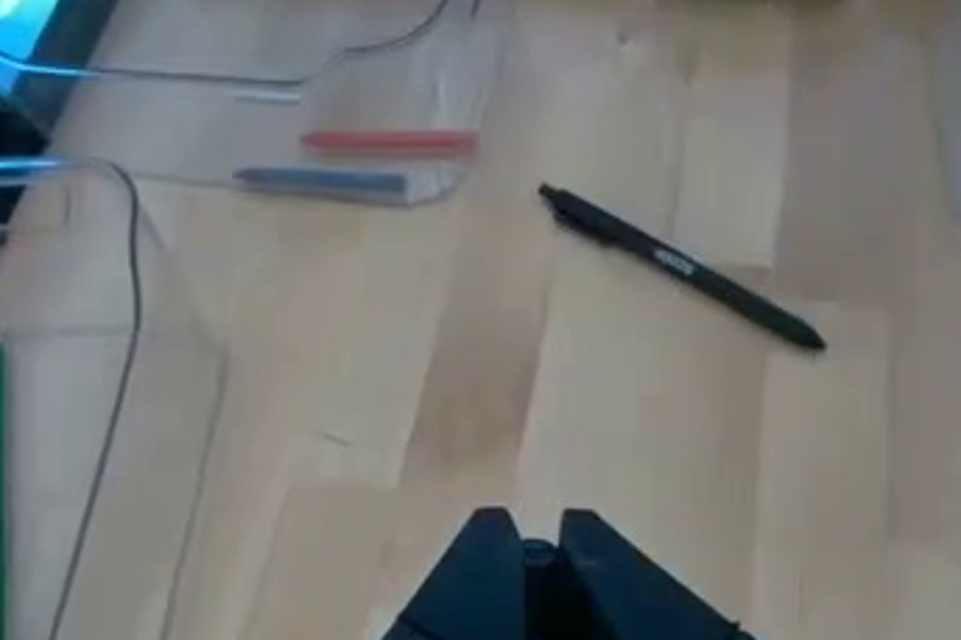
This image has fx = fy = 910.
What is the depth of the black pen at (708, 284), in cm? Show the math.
Real span ≈ 14.4 cm
Opposite edges: (540, 194), (826, 347)
Span in pixels = √((826 − 540)² + (347 − 194)²) = 324 px
Distance from the camera = focal length × real span ÷ span in pixels = 910 × 14.4 ÷ 324 = 40.4 cm
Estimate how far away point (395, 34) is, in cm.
48.6
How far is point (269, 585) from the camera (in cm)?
36.3
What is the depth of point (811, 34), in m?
0.443
